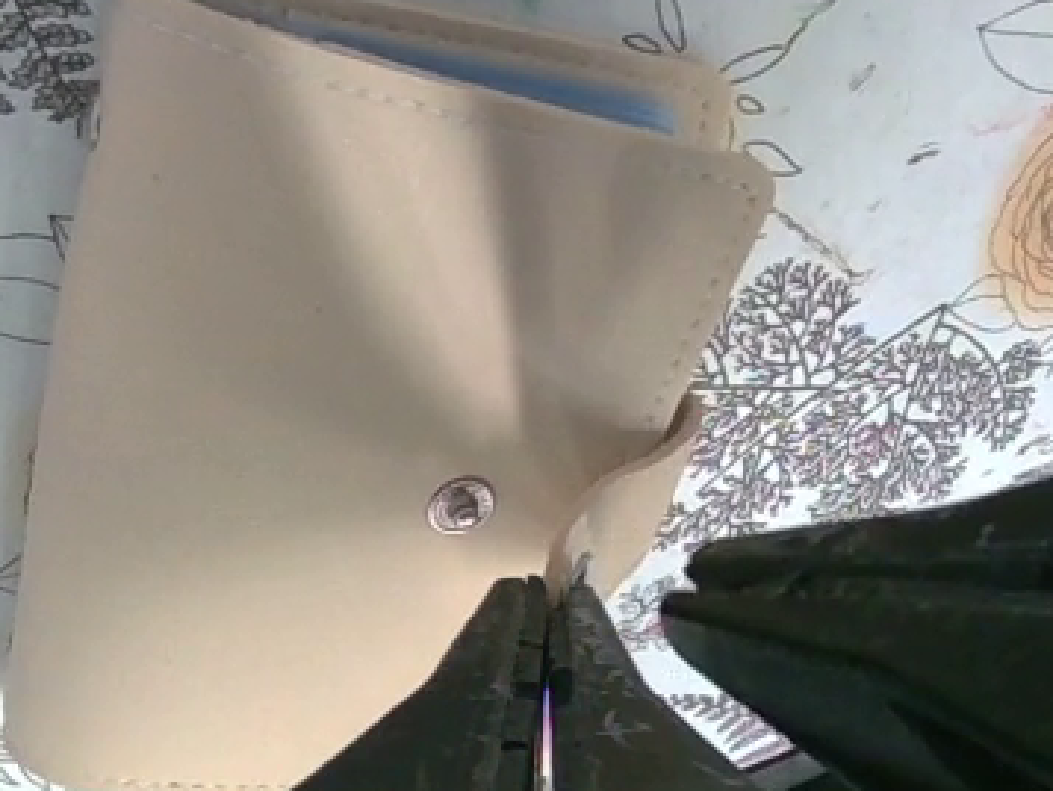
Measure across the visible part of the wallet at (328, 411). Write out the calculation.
Real size: about 7.4 cm
Endpoints: (53, 360), (679, 477)
Size in the image = sqrt((679 - 53)^2 + (477 - 360)^2) = 637 px
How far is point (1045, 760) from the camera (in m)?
0.09
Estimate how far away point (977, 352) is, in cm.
21.5
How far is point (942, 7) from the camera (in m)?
0.17
